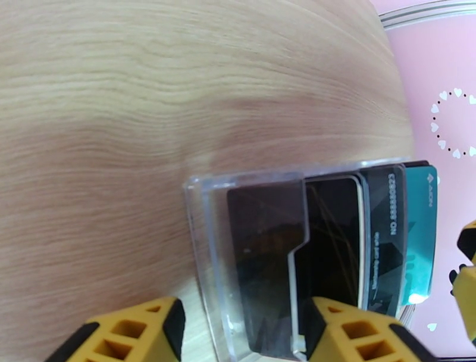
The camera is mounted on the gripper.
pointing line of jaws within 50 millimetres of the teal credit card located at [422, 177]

No

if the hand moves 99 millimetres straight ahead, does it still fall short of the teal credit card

No

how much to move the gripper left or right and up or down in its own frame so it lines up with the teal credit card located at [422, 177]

Right 98 millimetres, then up 38 millimetres

